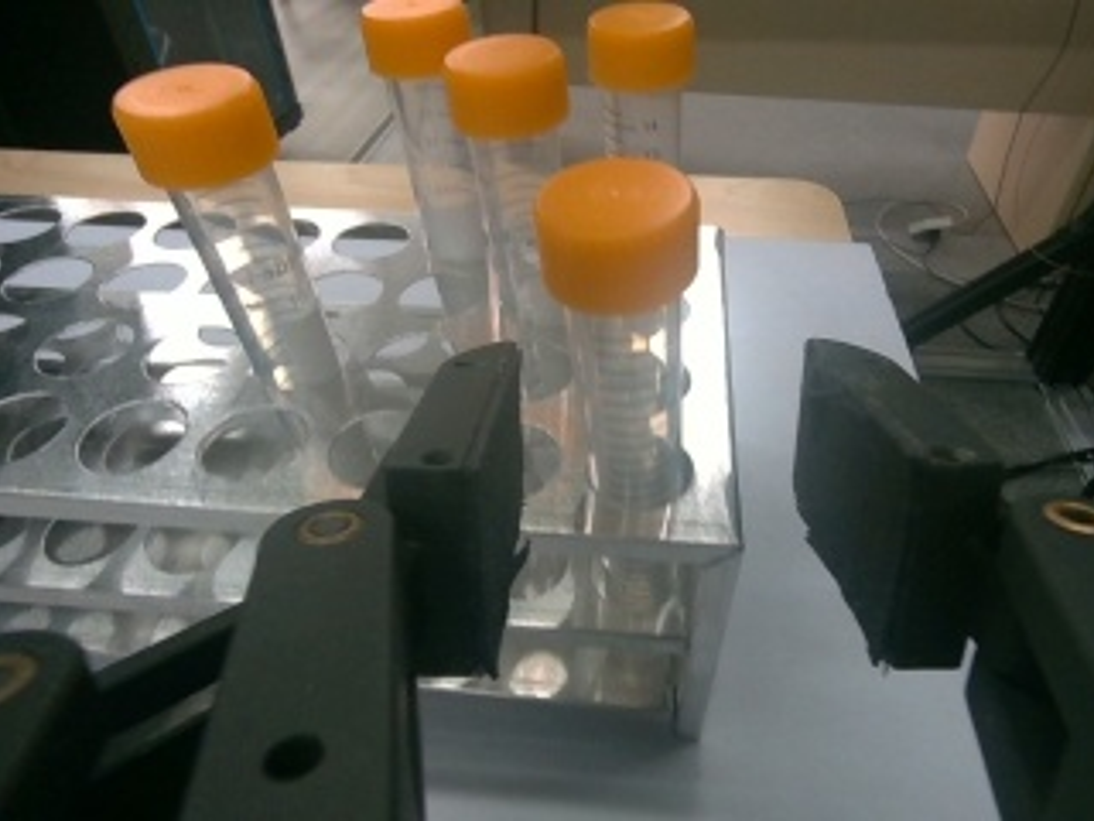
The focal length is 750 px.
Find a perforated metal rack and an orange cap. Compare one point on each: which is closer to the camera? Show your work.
Perforated metal rack: at (97, 460), depth ≈ 13.2 cm
Orange cap: at (193, 111), depth ≈ 10.6 cm
Depths: 10.6 < 13.2
Closer to the camera: orange cap
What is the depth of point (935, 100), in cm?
134.9
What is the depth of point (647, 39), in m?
0.14
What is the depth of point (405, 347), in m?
0.16
